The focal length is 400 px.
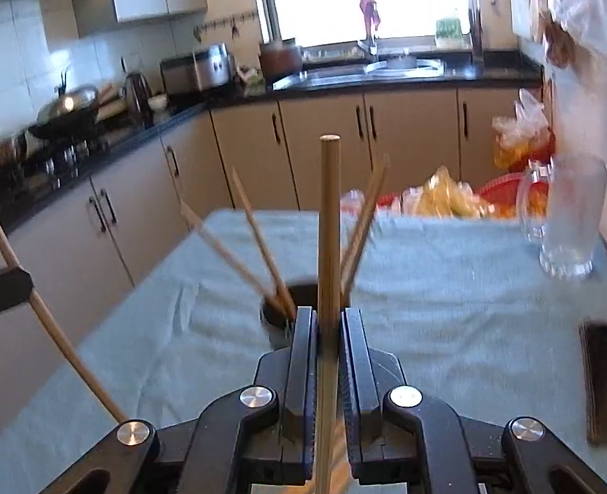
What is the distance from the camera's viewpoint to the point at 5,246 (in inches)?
6.01

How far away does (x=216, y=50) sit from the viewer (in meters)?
1.64

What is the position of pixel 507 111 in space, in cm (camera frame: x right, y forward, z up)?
(76.0, 126.9, 49.6)

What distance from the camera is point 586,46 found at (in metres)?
0.48

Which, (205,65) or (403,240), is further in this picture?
(205,65)

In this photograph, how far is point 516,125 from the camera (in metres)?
1.11

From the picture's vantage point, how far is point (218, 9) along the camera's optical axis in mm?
1940

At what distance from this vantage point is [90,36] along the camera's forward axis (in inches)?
61.04

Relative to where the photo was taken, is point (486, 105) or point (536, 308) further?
point (486, 105)

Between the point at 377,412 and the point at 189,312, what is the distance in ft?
1.58

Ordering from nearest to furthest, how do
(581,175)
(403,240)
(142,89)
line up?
(581,175) < (403,240) < (142,89)

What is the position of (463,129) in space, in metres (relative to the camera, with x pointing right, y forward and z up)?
(0.612, 1.375, 0.443)

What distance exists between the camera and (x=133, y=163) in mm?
1314

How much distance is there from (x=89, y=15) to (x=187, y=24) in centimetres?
76.2

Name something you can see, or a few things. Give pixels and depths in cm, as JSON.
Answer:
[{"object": "blue cloth", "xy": [457, 320], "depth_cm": 43.1}]

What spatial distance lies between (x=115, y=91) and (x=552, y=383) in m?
1.48

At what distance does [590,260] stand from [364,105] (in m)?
1.20

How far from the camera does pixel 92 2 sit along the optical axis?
135.3 cm
